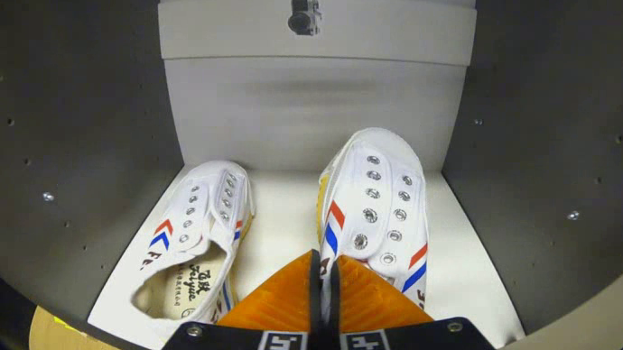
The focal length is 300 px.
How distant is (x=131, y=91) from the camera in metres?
0.244

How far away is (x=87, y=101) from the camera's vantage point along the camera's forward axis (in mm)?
186

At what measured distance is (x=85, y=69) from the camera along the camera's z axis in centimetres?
17.4

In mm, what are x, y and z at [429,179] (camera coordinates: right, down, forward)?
(151, 10, 362)

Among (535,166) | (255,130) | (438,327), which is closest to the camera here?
(438,327)

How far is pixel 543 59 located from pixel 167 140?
0.390 meters

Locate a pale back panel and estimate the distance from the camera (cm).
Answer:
[318,101], 31.1 cm

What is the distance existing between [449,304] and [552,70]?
0.225 meters

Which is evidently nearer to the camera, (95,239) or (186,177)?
(95,239)

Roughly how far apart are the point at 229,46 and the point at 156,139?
0.144 metres

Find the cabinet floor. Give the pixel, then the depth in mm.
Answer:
(282, 218), 310 mm

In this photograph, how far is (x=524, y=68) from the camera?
7.08 inches

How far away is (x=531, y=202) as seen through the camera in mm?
187

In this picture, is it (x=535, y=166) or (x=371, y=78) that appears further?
(x=371, y=78)

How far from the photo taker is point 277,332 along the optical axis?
7.9 centimetres

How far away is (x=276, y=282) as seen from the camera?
0.394 feet

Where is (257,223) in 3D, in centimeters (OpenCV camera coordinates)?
(-5.6, 5.9, 30.4)

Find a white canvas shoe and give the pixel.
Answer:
[374, 205]

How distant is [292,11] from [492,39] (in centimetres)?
20.3

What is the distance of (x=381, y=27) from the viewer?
0.255 m
